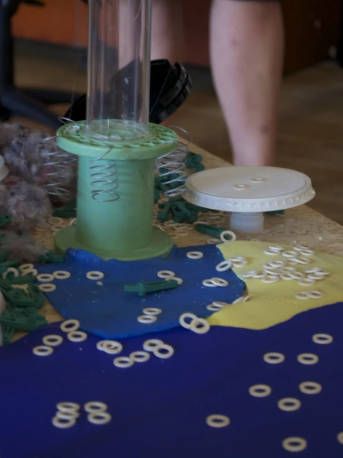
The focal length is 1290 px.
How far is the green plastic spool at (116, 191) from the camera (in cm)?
112.7
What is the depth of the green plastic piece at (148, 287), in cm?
107.6
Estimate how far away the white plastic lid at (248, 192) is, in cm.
118.4
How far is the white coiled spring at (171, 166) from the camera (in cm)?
130.8
